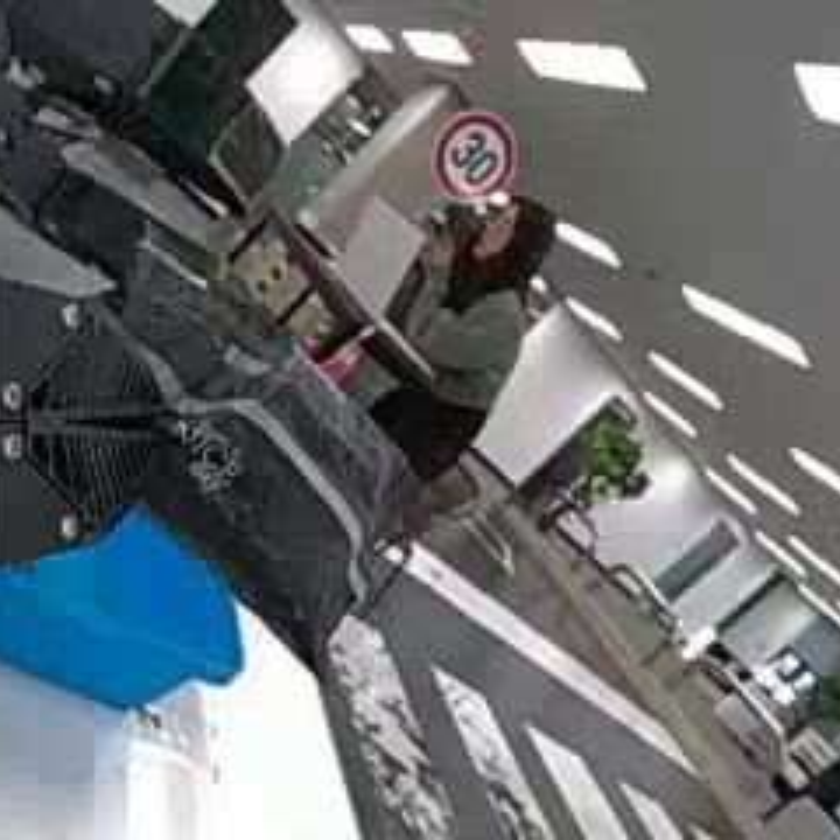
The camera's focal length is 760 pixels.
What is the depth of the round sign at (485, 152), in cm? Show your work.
Real span: about 40.5 cm
Endpoints: (434, 169), (514, 143)
Span in the image = sqrt((514 - 434)^2 + (169 - 143)^2) = 84 px
Depth = focal length * real span / span in the image = 760 * 40.5 / 84 = 366.4 cm
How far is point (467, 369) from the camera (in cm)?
211.7
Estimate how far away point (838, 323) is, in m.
4.071
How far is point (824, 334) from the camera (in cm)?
427.0
